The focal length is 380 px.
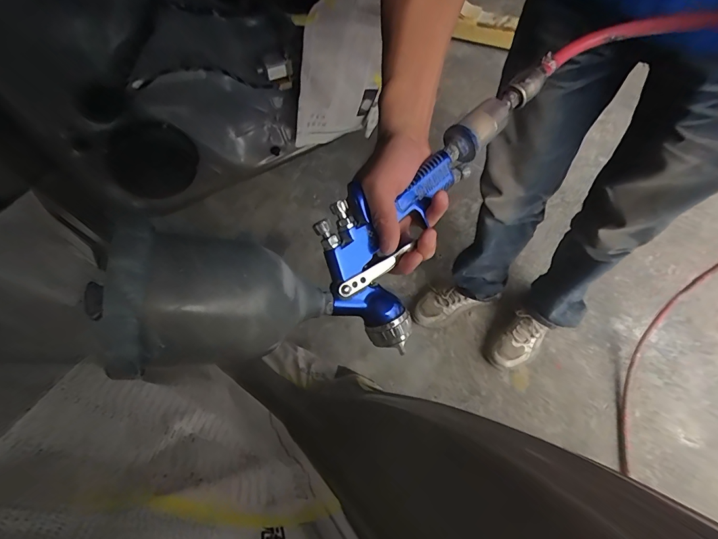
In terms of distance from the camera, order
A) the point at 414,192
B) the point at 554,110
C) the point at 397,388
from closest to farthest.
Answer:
the point at 414,192 → the point at 554,110 → the point at 397,388

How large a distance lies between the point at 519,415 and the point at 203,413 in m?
0.840

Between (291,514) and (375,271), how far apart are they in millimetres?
205

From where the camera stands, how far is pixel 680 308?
3.433ft

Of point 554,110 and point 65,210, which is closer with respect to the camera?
point 554,110

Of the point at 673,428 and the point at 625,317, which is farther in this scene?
the point at 625,317

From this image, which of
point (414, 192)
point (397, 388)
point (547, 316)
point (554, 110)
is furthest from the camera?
point (397, 388)

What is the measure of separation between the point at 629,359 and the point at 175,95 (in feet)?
4.039

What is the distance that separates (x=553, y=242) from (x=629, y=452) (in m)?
0.602

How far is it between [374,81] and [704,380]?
1.116 m

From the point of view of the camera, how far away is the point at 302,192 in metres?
1.326

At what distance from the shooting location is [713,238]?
45.27 inches

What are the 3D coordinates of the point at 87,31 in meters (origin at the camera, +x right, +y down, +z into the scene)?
(-0.405, -0.354, 0.563)

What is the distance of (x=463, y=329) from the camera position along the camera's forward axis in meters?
1.056

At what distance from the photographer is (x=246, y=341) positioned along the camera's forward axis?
25.2cm

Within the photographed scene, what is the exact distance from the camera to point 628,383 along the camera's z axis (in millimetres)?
979

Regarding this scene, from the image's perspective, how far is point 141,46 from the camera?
59.8 cm

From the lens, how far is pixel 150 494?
0.943 feet

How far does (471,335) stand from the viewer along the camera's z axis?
1.053m

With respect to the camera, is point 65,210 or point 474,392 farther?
point 474,392

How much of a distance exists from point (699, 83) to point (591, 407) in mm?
802

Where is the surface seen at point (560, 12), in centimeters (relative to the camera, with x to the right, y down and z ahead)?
(25.8, -32.9, 48.3)

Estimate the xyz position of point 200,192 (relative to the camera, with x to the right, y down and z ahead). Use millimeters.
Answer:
(-347, -168, 830)
